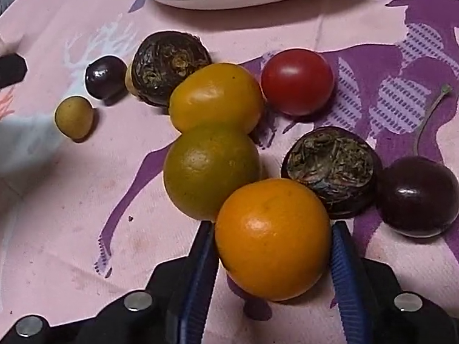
Towing the small yellow fruit located at (74, 117) and the greenish citrus located at (210, 171) away from the lens together, is the small yellow fruit located at (74, 117) the trailing one?
1: yes
2: no
2: no
Which piece, left or right, would the small yellow fruit located at (74, 117) land in if the picture were sliced top to bottom at a point between the greenish citrus located at (210, 171) and the small yellow fruit located at (74, 117)?
1: right
2: left
2: left
Should a centred tool travel away from or towards the right side of the frame to grab the stemmed dark cherry located at (418, 199)?
1: away from
2: towards
2: towards
If the column index for the small yellow fruit located at (74, 117) were accidentally copied from the red tomato located at (297, 81), would it be too large or too small, with columns numbered left to right?
1: too large
2: too small
1: too large
Suppose the greenish citrus located at (210, 171) is to be moved into the red tomato located at (297, 81)'s column of the photo. Is the needed shift toward the left?
1: yes
2: no
2: no
